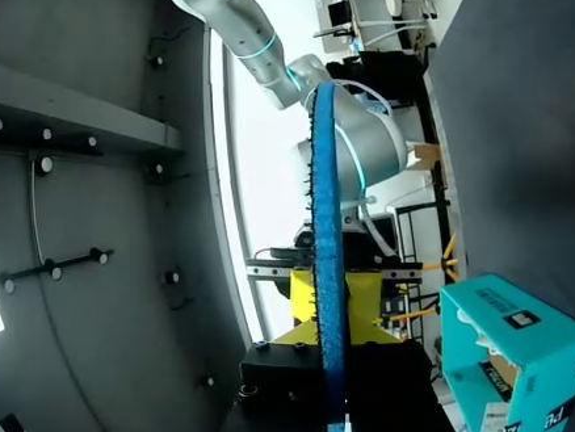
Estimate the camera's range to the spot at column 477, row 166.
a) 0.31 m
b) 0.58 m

b) 0.58 m

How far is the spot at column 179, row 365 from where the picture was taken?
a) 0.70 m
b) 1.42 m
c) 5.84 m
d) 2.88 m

d) 2.88 m

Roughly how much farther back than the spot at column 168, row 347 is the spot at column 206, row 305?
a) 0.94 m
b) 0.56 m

b) 0.56 m

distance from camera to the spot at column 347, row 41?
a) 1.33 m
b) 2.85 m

b) 2.85 m

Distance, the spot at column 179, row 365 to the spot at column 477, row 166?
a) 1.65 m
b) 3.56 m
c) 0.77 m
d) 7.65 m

b) 3.56 m

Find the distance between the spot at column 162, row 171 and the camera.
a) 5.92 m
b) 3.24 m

b) 3.24 m

